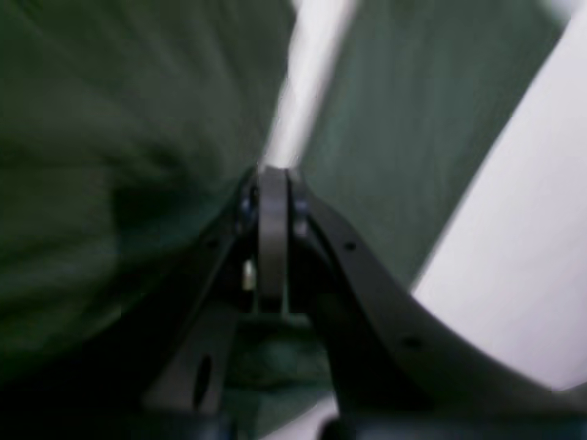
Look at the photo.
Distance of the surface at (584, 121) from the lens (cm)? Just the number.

20.6

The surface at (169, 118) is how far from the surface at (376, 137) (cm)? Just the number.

8.9

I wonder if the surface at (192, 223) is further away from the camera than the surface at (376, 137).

nope

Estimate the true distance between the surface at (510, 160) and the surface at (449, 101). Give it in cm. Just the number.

5.8

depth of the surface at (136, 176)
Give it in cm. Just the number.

11.7

